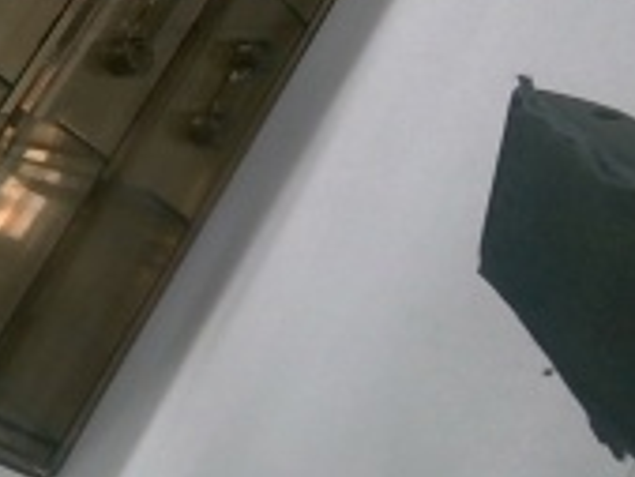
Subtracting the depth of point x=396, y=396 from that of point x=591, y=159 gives -7.9 cm.
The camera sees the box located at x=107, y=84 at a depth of 20.3 cm.
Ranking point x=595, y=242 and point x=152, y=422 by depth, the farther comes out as point x=152, y=422.
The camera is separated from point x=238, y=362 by 20.1 cm.
